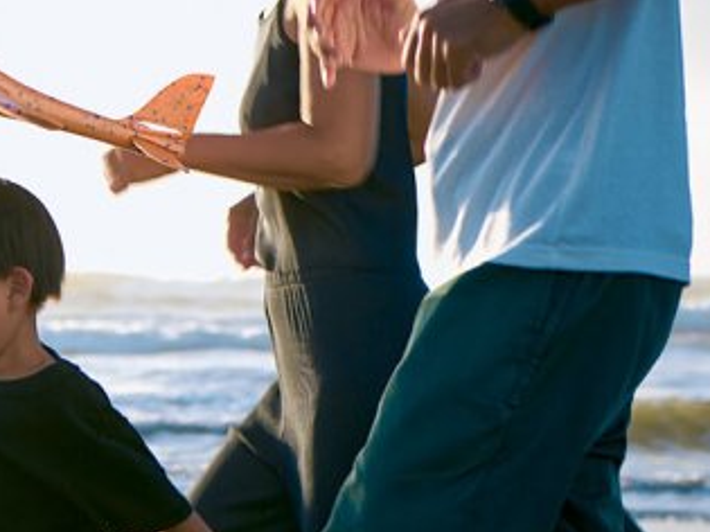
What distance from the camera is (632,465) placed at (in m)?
9.74

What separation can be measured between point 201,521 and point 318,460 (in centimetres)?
29

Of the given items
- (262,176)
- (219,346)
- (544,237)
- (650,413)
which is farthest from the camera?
(219,346)

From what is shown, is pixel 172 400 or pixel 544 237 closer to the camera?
pixel 544 237

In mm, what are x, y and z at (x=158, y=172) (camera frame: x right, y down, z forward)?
(-286, -137, 3258)

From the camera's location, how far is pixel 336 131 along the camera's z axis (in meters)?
3.05

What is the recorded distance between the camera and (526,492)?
2.35 m

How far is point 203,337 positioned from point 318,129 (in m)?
15.4

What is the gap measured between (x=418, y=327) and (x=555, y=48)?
1.08ft

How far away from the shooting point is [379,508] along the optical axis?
7.65 ft

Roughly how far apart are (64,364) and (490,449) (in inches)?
52.8

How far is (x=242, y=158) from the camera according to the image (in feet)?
10.1

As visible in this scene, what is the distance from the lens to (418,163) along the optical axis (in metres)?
3.34

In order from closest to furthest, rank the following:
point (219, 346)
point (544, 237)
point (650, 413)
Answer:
1. point (544, 237)
2. point (650, 413)
3. point (219, 346)

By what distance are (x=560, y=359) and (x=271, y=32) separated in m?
1.07

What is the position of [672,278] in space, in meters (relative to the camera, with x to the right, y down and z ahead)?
(0.33, 0.01, 2.38)

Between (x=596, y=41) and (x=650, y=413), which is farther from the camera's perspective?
(x=650, y=413)

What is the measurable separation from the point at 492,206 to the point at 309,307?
836 millimetres

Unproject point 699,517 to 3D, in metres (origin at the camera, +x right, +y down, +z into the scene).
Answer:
(1.25, 0.91, 8.24)

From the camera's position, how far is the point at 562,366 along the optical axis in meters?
2.32

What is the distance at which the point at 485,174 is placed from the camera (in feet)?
7.82

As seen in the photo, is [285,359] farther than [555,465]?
Yes

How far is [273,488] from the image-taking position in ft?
11.1
